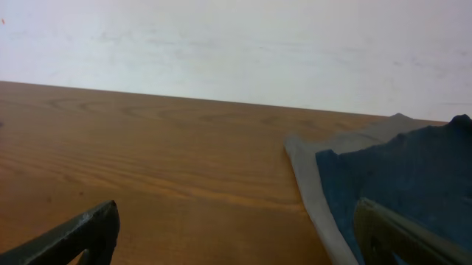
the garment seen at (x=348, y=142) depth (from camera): 45.2 centimeters.
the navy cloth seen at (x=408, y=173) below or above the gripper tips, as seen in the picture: Above.
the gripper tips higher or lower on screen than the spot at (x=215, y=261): Higher.
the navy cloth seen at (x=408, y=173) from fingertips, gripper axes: Right by 25.3 centimeters, down by 12.8 centimeters and forward by 21.9 centimeters.
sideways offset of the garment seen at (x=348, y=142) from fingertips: Right by 21.5 centimeters.
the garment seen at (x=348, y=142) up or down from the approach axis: Down.
